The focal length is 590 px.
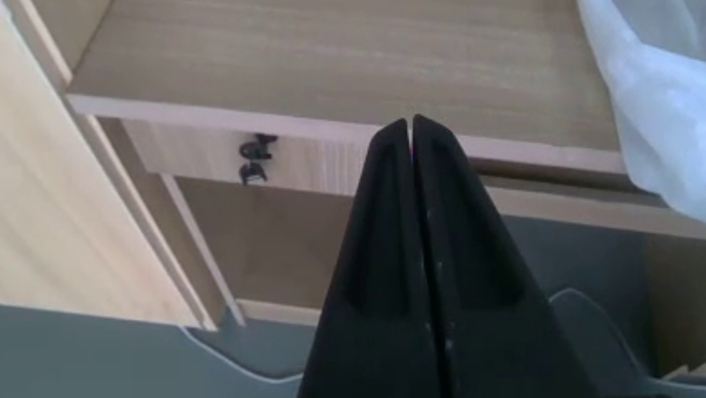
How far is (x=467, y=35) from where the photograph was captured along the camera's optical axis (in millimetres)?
554

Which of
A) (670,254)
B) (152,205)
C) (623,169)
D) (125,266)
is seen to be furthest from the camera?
(670,254)

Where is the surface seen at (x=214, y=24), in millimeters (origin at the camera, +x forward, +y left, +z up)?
(552, 131, 166)

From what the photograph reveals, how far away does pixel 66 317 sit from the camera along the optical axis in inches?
45.53

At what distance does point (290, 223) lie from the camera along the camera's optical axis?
110.1 centimetres

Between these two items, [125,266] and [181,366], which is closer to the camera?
[125,266]

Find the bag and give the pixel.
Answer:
(696, 44)

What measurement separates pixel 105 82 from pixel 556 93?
0.398 meters

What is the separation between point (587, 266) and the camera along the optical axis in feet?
3.944

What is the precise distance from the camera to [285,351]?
44.25 inches

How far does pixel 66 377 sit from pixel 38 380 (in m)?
0.048

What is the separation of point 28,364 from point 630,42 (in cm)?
113.2

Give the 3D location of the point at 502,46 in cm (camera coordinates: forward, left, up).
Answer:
(54.9, -13.9, 14.3)

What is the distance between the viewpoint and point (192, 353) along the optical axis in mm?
1122

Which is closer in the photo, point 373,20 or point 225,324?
point 373,20

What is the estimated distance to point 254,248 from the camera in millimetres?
1076

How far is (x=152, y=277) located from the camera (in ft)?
2.849

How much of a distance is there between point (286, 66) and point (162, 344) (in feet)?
2.552
